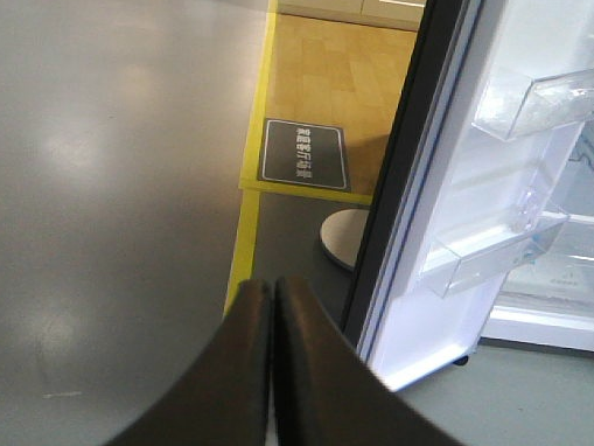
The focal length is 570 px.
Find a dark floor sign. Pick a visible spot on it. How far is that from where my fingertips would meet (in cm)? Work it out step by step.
Where the fingertips would meet: pixel (272, 323), depth ~ 12.0 cm
Dark floor sign: pixel (301, 154), depth ~ 200.4 cm
Forward = object depth - fingertip depth = 200.4 - 12.0 = 188.4 cm
Right of the fingertips ~ 10.4 cm
Down from the fingertips ~ -11.6 cm
Distance = sqrt(forward**2 + right**2 + down**2) = sqrt(188.4**2 + 10.4**2 + (-11.6)**2) = 189.0 cm
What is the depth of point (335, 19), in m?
3.466
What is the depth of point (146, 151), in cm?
191.4
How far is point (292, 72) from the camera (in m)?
2.632
